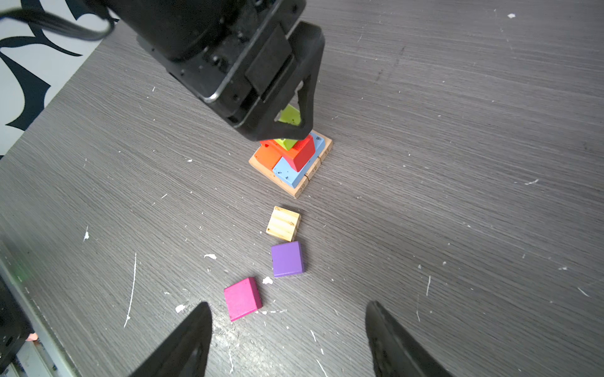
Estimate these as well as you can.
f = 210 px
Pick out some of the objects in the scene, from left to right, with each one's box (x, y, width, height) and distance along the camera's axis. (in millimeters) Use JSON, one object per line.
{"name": "pink cube", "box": [224, 277, 38, 45], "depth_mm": 211}
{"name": "light wooden cube", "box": [266, 206, 35, 36], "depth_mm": 227}
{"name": "purple cube", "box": [271, 241, 33, 36], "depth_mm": 214}
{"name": "blue block", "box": [273, 132, 52, 56], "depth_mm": 233}

